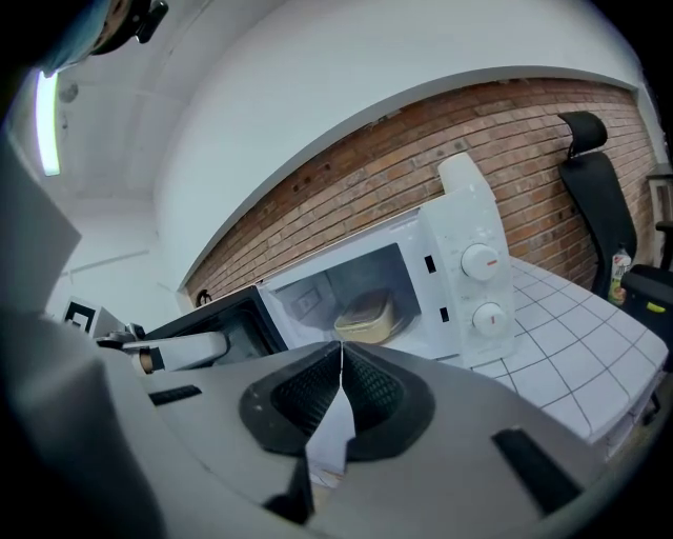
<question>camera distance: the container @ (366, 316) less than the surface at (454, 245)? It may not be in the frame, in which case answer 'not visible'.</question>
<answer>No.</answer>
